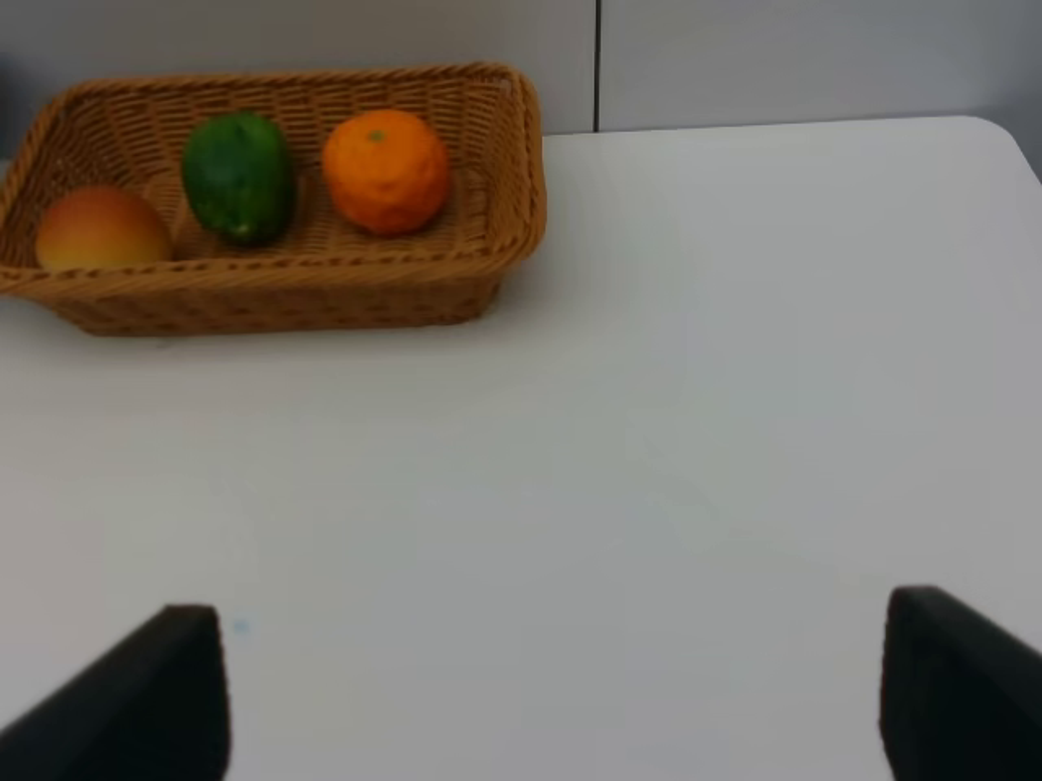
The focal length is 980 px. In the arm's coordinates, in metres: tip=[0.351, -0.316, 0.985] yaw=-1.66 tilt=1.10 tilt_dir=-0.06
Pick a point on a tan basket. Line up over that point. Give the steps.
Tan basket: pixel (279, 293)
Where the gripper would land: below the image
Offset right in the image ≈ -0.142 m
Offset up in the image ≈ 0.318 m
Image right, in the arm's axes = (cos(yaw), sin(yaw)) = (cos(-1.66), sin(-1.66)) = (-0.089, -0.996)
Image up, in the arm's axes = (-sin(yaw), cos(yaw)) = (0.996, -0.089)
Move = offset right × image right + offset up × image up = -0.142 × (-0.089, -0.996) + 0.318 × (0.996, -0.089) = (0.329, 0.113) m
Target = tip + move = (0.351, -0.316) + (0.329, 0.113) = (0.680, -0.203) m
Length of the move = √(0.329² + 0.113²) = 0.348 m
Lined up before the move (within 0.02 m)? 0.348 ≥ 0.02, so no
